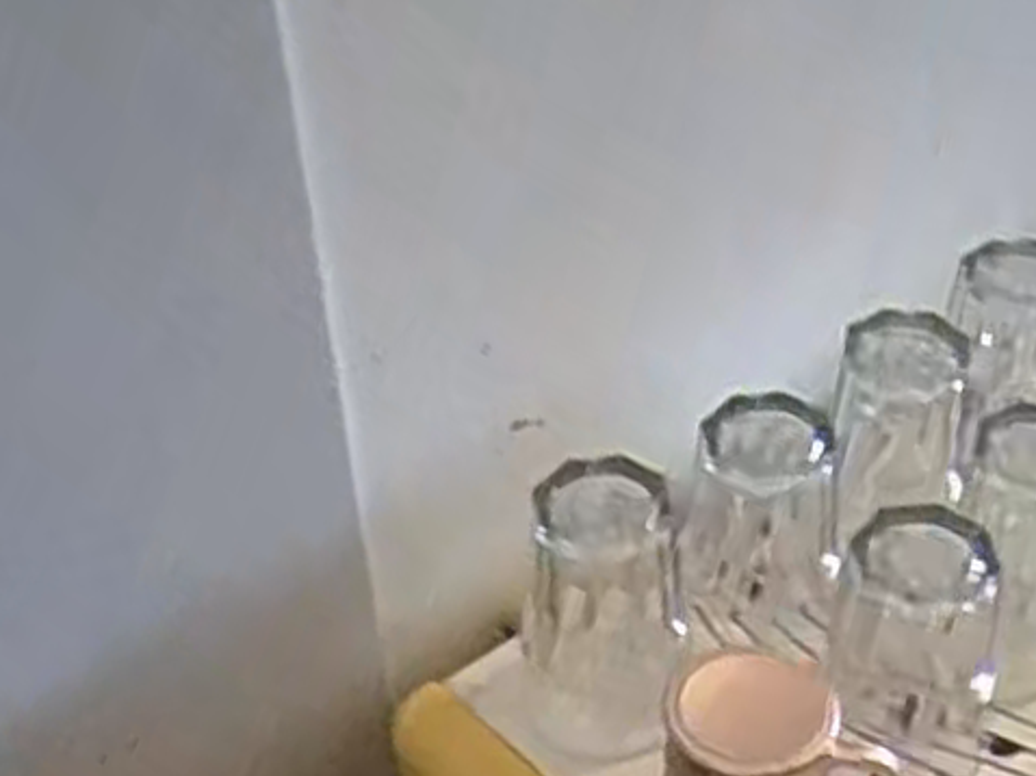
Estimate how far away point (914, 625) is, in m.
0.68
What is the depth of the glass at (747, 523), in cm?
77.0
